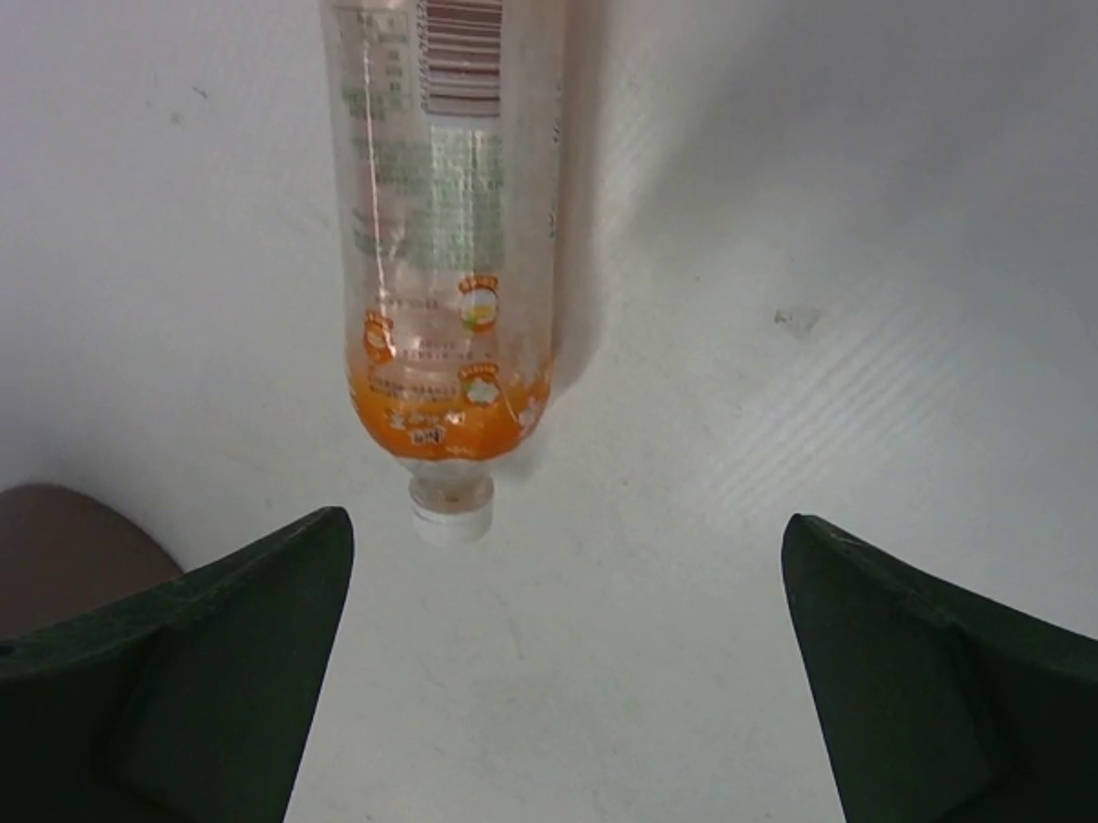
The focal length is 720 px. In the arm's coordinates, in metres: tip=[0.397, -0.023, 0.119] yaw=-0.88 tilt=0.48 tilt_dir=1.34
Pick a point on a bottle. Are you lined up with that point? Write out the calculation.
Bottle: at (447, 86)
Going straight down, the gripper lands at: (668, 339)
Gap right in the picture ~ -0.048 m
Gap up in the picture ~ 0.080 m
Picture right, in the arm's axes = (cos(yaw), sin(yaw)) = (cos(-0.88), sin(-0.88)) = (0.637, -0.771)
Picture up, in the arm's axes = (-sin(yaw), cos(yaw)) = (0.771, 0.637)
Move = gap right * picture right + gap up * picture up = -0.048 * (0.637, -0.771) + 0.080 * (0.771, 0.637) = (0.031, 0.088) m
New position = tip + move = (0.397, -0.023) + (0.031, 0.088) = (0.428, 0.065) m
Distance to move = sqrt(0.031**2 + 0.088**2) = 0.093 m
Lined up (within 0.02 m)? 0.093 >= 0.02, so no
